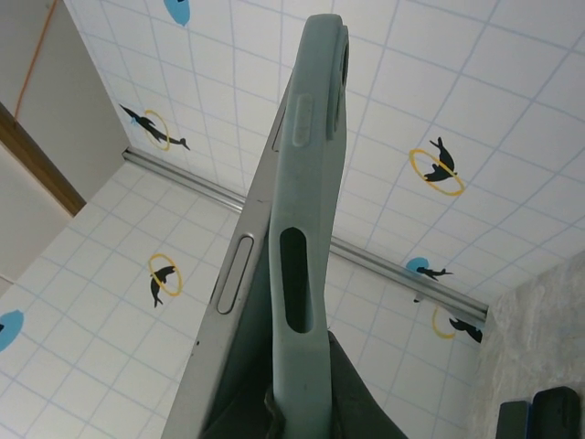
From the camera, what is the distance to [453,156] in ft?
1.681

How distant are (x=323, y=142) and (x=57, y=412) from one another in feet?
2.712

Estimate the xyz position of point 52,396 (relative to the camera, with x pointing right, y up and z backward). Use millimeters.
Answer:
(-464, -336, -674)

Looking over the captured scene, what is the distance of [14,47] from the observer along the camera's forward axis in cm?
157.9

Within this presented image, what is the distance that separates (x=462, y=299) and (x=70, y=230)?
3.003 ft

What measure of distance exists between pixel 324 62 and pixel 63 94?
2230 mm

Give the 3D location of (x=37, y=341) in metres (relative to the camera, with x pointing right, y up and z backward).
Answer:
(-0.525, -0.247, -0.719)

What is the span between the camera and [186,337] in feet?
2.436

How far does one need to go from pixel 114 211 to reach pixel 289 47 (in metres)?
0.617

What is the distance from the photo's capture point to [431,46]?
1.325ft

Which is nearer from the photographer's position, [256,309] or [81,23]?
[256,309]

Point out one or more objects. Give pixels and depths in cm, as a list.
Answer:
- phone case (305, 229): 7.2 cm

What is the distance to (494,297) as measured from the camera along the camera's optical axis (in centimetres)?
74.9

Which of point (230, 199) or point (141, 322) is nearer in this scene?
point (141, 322)

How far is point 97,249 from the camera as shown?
0.822 metres

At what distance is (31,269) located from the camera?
0.788m

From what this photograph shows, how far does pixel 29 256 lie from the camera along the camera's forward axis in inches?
82.91

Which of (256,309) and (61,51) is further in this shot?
(61,51)
